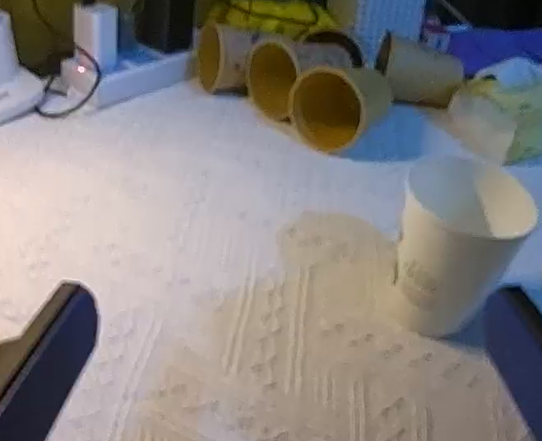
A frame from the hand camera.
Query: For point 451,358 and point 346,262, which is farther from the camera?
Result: point 346,262
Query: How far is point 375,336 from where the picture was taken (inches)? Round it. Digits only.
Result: 11
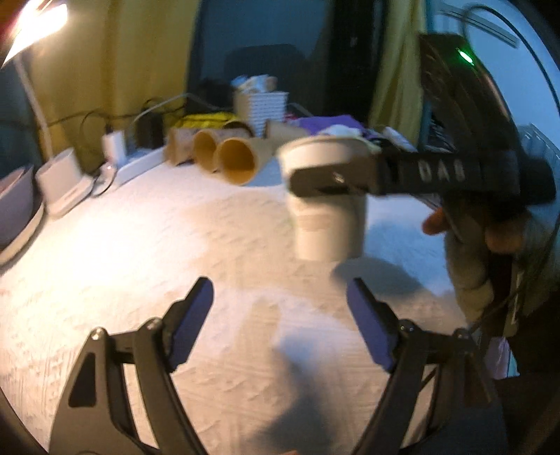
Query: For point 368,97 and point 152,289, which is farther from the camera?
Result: point 368,97
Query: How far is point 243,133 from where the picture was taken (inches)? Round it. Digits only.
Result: 14
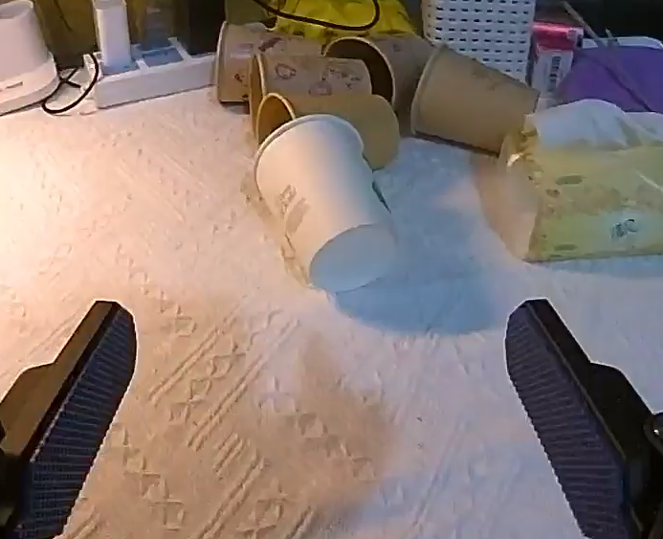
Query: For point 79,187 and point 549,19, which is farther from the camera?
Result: point 549,19
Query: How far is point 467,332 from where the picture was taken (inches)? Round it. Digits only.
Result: 12
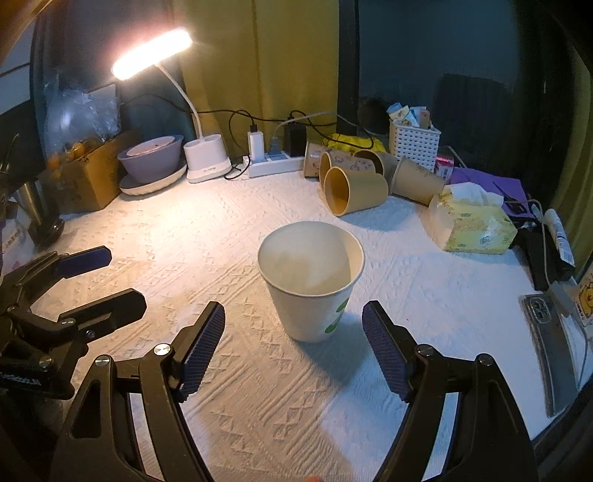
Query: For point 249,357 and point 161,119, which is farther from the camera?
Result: point 161,119
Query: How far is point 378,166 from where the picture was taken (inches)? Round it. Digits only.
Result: 14
